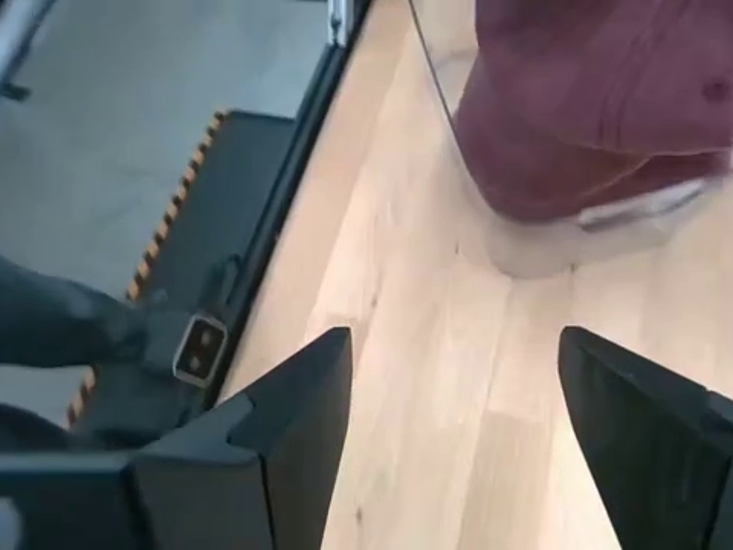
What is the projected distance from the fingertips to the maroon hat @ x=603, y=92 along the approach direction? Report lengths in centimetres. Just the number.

18.4

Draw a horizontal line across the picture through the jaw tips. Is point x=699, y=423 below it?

yes

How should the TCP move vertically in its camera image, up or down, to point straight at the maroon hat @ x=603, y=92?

up

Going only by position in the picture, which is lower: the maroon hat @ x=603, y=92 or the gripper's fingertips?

the gripper's fingertips

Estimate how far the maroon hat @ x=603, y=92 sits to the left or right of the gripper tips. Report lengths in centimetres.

right: 9.6

